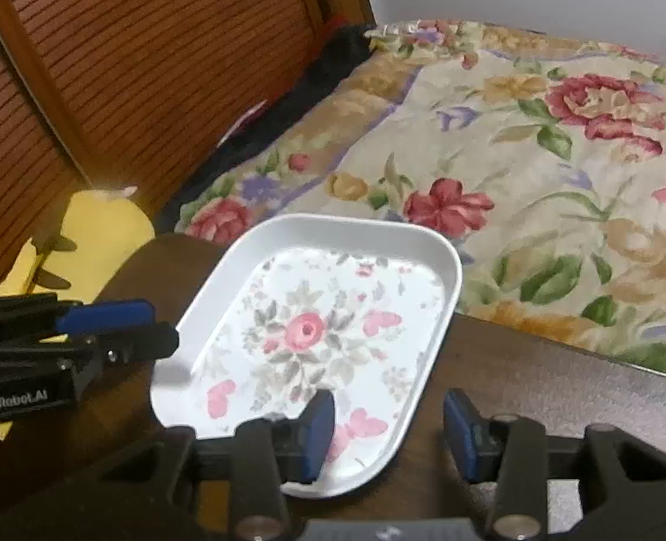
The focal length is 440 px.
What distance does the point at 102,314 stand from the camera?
0.696 feet

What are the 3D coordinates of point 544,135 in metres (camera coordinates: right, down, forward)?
(0.356, -0.240, 0.672)

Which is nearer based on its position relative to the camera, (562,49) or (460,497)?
(460,497)

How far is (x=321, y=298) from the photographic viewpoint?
21.8 centimetres

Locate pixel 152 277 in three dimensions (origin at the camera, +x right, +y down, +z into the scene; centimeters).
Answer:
(-13.8, 0.4, 31.6)

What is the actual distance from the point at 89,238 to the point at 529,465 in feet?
2.107

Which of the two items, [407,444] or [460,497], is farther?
[407,444]

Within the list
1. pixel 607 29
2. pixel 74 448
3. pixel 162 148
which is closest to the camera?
pixel 74 448

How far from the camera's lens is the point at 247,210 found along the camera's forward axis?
0.710m

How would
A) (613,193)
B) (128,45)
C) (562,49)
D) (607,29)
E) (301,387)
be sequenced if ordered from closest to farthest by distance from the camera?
(301,387) → (613,193) → (128,45) → (562,49) → (607,29)

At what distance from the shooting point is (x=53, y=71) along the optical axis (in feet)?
1.846

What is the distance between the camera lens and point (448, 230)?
60.3 centimetres

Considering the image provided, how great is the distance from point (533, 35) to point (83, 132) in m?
1.048

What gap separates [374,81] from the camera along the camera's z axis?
2.954 feet

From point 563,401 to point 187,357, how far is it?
0.623 ft

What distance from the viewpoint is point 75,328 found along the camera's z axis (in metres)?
0.202

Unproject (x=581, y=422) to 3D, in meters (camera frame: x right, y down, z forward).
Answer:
(0.099, 0.062, 0.150)

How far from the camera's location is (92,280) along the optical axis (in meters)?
0.570

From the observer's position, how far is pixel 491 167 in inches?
25.95

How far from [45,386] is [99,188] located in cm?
65.8

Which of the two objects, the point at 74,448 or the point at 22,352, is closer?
the point at 22,352

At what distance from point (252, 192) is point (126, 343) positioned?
0.565 metres

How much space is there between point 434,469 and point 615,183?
0.594 meters
